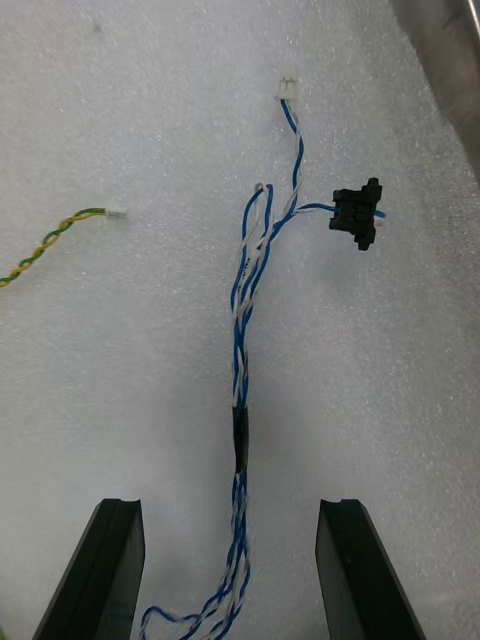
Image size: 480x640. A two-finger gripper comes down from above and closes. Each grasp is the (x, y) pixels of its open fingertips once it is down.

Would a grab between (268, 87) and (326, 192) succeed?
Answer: No

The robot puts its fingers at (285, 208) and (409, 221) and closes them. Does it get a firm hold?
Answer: Yes

